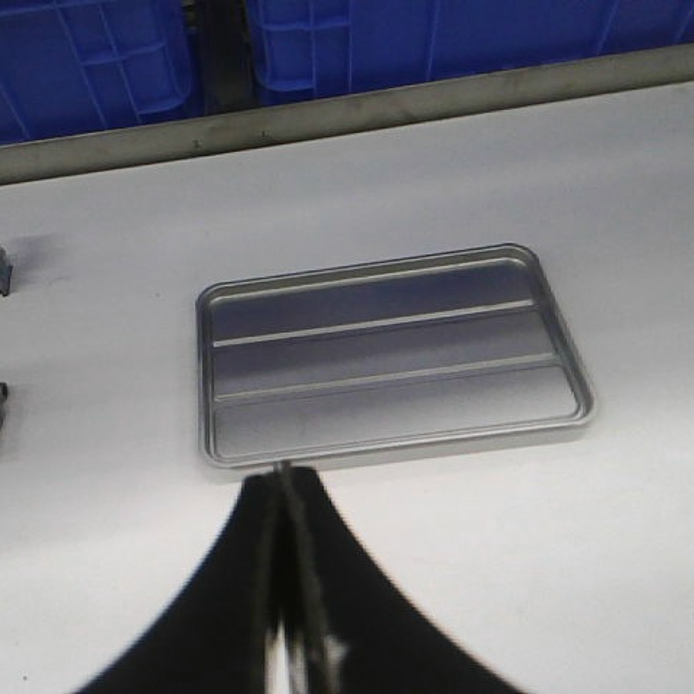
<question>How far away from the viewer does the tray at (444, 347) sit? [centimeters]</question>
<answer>roughly 45 centimeters</answer>
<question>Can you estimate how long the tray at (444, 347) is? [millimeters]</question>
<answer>roughly 229 millimeters</answer>
